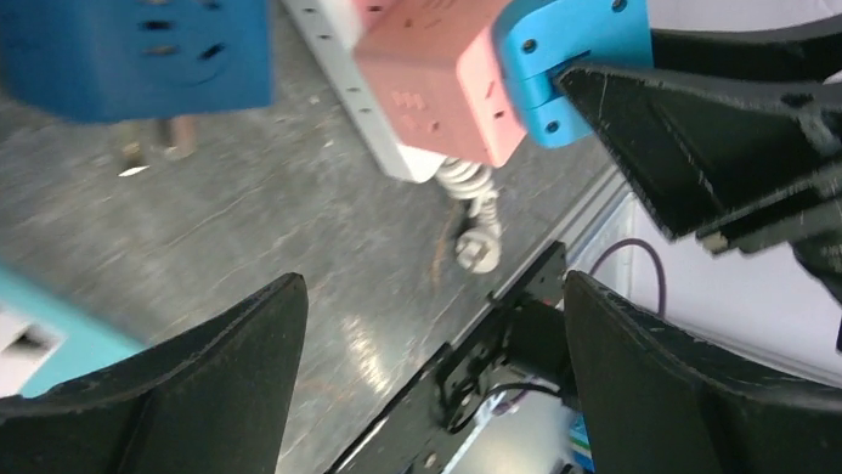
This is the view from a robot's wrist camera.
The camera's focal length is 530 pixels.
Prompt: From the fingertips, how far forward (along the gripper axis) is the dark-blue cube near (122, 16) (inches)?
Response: The dark-blue cube near (122, 16) is 1.6in ahead.

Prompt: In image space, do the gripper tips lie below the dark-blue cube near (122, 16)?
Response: Yes.

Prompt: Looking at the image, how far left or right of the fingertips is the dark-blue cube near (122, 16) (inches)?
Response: Close to 3.0in to the left.

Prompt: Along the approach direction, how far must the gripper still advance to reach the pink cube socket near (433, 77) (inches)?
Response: 3.9in forward.

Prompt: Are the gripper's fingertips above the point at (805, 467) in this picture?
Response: Yes.

